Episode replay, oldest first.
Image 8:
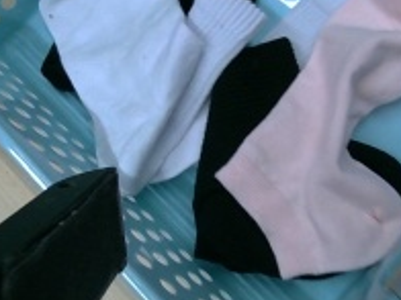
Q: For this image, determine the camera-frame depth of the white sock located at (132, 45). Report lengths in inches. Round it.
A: 10 inches
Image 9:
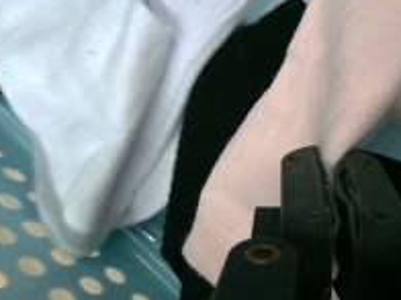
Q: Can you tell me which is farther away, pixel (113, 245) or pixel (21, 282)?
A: Pixel (113, 245)
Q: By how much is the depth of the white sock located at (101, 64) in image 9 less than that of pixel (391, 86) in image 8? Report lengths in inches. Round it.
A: 2 inches
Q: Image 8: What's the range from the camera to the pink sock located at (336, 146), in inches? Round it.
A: 8 inches
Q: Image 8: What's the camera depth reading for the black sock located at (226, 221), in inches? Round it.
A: 9 inches
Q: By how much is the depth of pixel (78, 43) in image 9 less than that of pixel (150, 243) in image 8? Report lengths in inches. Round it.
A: 1 inch
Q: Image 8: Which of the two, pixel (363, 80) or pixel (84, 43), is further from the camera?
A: Pixel (84, 43)
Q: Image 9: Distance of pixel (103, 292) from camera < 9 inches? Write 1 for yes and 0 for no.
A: 1
